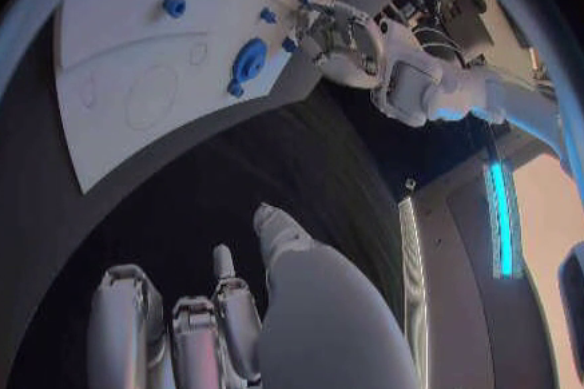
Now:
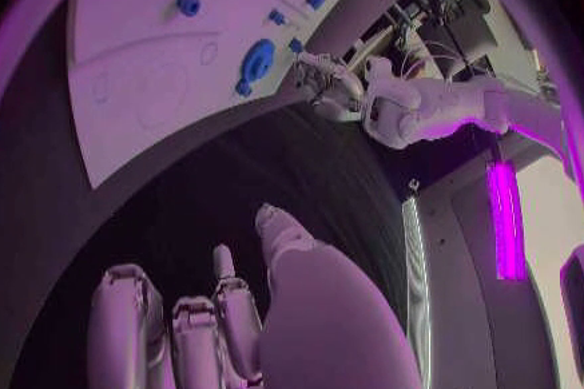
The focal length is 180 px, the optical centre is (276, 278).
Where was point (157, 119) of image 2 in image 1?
[147, 121]
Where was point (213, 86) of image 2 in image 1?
[204, 86]
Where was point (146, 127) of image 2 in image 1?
[137, 129]
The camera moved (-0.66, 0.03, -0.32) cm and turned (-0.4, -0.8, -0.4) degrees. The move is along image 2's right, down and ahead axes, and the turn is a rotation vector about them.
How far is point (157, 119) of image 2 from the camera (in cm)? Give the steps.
Match in image 1: (147, 121)
Lens distortion: too large to triangulate
Estimated depth ≈ 14.1 cm
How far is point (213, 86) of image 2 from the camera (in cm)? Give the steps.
Match in image 1: (204, 86)
Lens distortion: too large to triangulate
Estimated depth ≈ 17.7 cm
